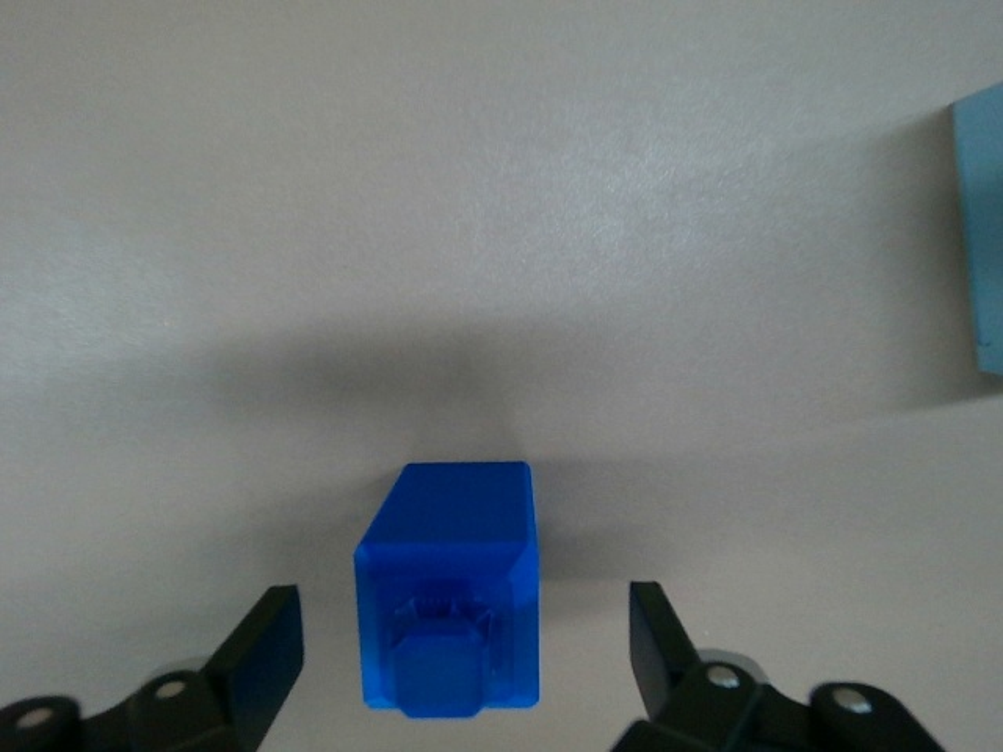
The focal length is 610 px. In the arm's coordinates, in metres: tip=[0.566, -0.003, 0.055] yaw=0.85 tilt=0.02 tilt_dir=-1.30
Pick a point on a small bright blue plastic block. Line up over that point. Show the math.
Small bright blue plastic block: pixel (447, 555)
Where the gripper would land: (470, 584)
Error right in the image ≈ -0.004 m
Error up in the image ≈ 0.011 m
Image right, in the arm's axes = (cos(yaw), sin(yaw)) = (cos(0.85), sin(0.85)) = (0.660, 0.751)
Image up, in the arm's axes = (-sin(yaw), cos(yaw)) = (-0.751, 0.660)
Move = error right × image right + error up × image up = -0.004 × (0.660, 0.751) + 0.011 × (-0.751, 0.660) = (-0.011, 0.004) m
New position = tip + move = (0.566, -0.003) + (-0.011, 0.004) = (0.555, 0.001) m
Distance to move = √((-0.011)² + 0.004²) = 0.012 m
Lined up already (within 0.02 m)? 0.012 < 0.02, so yes
